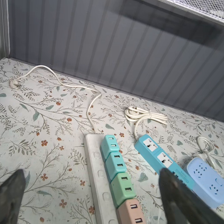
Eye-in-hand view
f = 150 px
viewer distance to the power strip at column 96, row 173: 31.7 cm
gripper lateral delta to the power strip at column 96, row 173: 1.2 cm to the right
